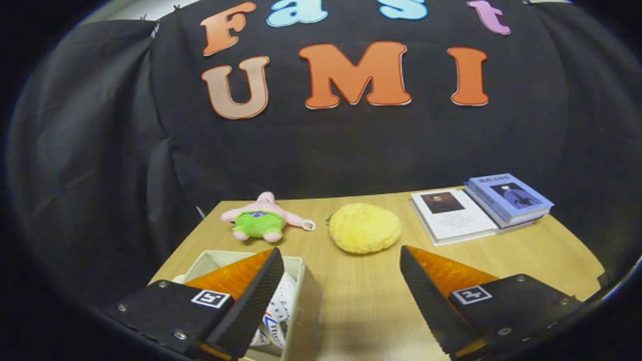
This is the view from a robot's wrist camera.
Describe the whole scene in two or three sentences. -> A wide-angle view shows a light wooden table with a pale open box and a pink and green plush toy on the left, a fluffy yellow object in the middle, and books on the right. Behind it hangs a black curtain with colourful letters spelling "Fast UMI". The two dark jaws of a gripper, with orange parts, come in from the bottom of the view.
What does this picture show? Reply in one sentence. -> A gripper's two jaws reach toward a wooden table holding a pink and green plush toy, a fluffy yellow object, some books and a pale box, with a black curtain behind.
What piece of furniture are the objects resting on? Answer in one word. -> Table
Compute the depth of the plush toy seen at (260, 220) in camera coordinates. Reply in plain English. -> Around 55.3 centimetres.
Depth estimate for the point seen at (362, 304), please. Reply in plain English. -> Somewhere near 37.4 centimetres.
